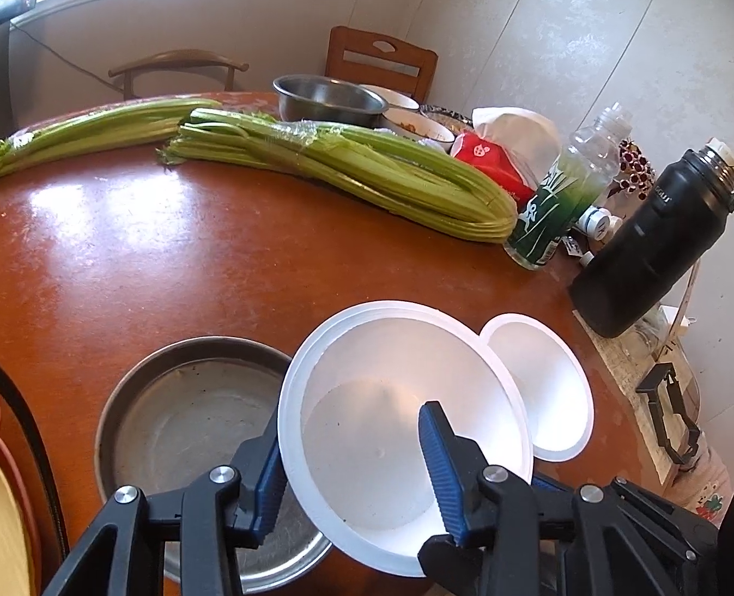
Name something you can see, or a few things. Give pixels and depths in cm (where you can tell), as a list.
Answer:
- black flask (653, 248)
- green-labelled bottle (560, 199): 30.6 cm
- round metal pan (184, 423): 15.6 cm
- tabletop (157, 270): 21.6 cm
- white bowl (397, 433): 14.3 cm

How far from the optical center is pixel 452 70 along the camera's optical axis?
95.9cm

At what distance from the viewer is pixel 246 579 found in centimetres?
10.5

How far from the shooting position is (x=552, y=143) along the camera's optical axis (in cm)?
35.7

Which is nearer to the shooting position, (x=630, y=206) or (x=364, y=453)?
(x=364, y=453)

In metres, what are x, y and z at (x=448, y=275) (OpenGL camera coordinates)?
(0.078, 0.022, -0.314)

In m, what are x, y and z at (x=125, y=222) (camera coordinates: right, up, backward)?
(-0.212, 0.072, -0.233)

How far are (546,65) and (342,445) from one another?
3.395ft

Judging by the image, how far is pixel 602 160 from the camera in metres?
0.261

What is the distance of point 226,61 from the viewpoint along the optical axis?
805 mm

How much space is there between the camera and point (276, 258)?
10.20 inches

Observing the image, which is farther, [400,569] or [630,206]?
[630,206]

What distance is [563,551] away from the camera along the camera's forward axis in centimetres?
5.5

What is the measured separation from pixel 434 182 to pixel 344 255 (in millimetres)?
131

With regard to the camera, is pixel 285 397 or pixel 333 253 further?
pixel 333 253

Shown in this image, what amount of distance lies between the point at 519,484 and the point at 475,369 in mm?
79

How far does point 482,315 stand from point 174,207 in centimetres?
29.9

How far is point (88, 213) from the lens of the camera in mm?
225
